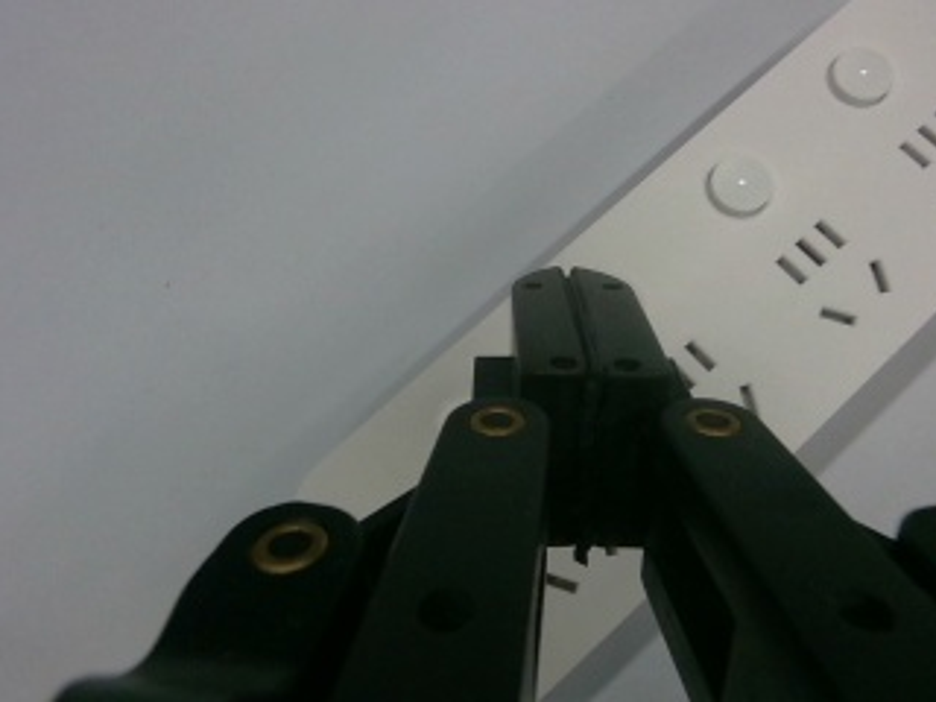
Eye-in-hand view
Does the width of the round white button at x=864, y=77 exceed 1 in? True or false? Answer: false
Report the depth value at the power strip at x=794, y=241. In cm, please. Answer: I'd say 14.4 cm.
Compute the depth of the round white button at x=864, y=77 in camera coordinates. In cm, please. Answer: The round white button at x=864, y=77 sits about 15.1 cm away.
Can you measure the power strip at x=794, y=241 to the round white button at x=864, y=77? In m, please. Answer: Close to 0.046 m.
